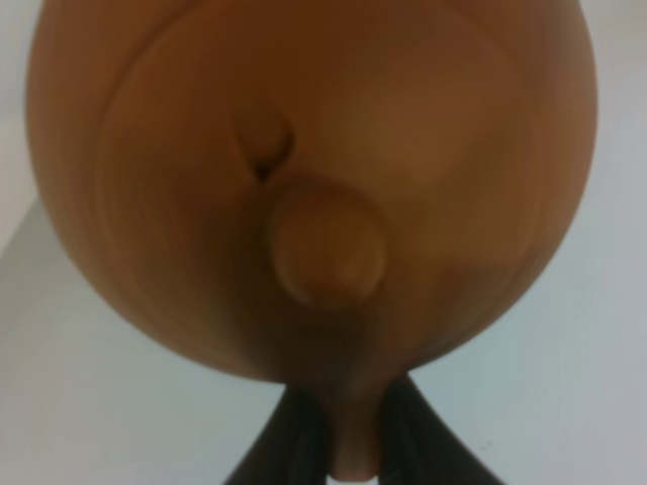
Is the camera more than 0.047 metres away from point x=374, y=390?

Yes

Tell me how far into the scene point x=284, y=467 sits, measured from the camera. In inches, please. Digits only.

3.3

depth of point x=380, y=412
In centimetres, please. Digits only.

10.9

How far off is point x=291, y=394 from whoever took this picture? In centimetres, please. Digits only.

10.5

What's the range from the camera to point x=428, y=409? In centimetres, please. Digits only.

9.7

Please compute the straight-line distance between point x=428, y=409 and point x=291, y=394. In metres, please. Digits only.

0.023

